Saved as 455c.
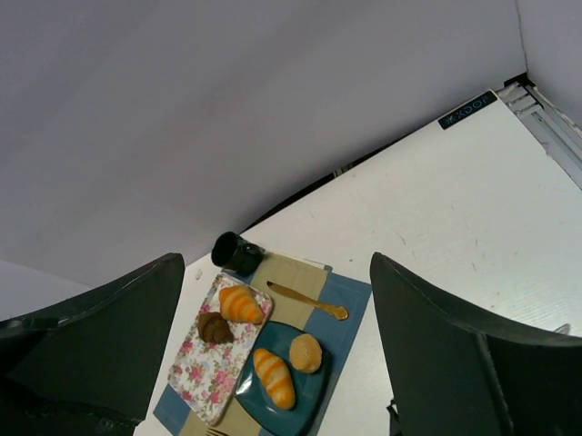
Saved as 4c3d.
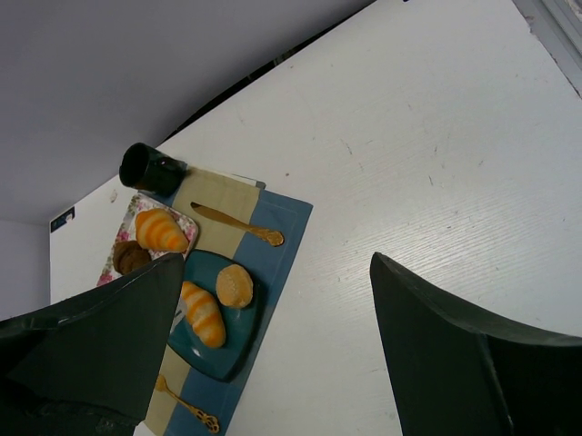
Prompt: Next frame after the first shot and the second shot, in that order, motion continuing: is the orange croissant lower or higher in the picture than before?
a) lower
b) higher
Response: b)

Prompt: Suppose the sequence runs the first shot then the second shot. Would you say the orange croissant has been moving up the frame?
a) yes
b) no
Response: a)

